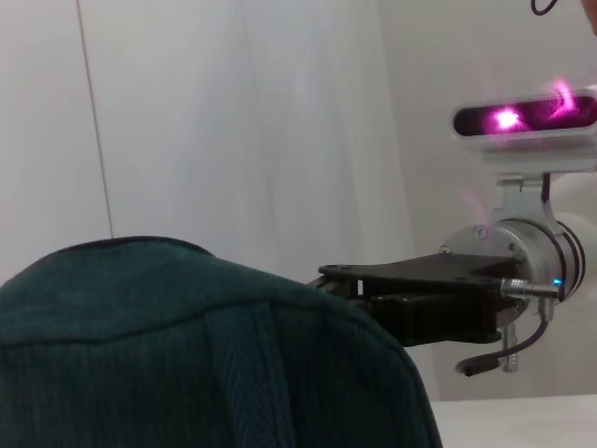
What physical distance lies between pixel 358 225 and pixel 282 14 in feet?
1.40

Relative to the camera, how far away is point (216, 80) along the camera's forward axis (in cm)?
90.3

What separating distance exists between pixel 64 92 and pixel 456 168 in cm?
112.9

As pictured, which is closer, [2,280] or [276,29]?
[2,280]

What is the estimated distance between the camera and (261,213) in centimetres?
96.8

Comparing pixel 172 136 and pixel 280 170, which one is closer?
pixel 172 136

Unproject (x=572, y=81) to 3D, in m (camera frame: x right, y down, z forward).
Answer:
(0.597, -0.312, 1.510)

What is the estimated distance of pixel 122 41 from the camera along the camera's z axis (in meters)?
0.73

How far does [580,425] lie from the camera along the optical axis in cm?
75.4

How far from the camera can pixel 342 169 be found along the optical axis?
50.38 inches

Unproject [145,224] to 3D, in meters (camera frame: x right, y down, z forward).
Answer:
(-0.166, 0.001, 0.728)

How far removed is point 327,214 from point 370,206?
234mm

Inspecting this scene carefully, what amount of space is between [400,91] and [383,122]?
13.8 centimetres

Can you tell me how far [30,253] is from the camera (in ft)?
1.91

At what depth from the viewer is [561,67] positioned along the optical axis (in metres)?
1.52

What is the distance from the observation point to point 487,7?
5.133 feet

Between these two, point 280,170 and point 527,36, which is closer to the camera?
point 280,170
